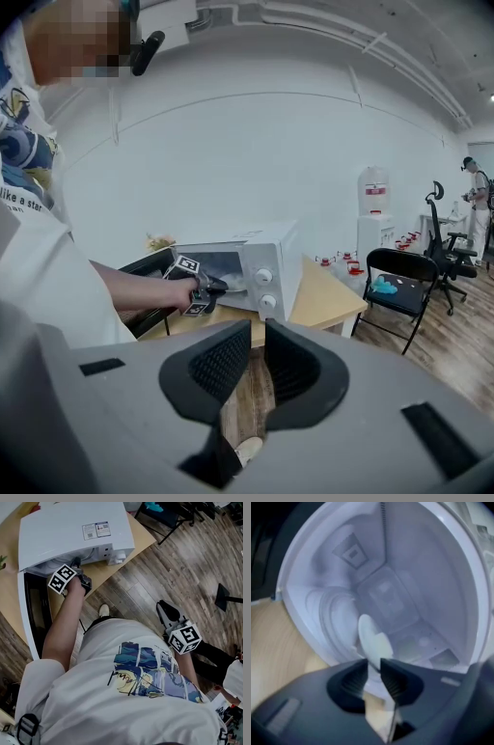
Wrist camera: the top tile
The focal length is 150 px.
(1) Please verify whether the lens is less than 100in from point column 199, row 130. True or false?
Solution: true
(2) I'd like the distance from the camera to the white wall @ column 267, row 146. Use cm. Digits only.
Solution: 109.4
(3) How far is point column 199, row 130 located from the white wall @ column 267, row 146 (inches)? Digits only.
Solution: 23.7
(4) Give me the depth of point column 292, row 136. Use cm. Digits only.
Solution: 107.3
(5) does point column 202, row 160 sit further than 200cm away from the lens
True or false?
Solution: false
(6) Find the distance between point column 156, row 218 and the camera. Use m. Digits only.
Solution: 1.203
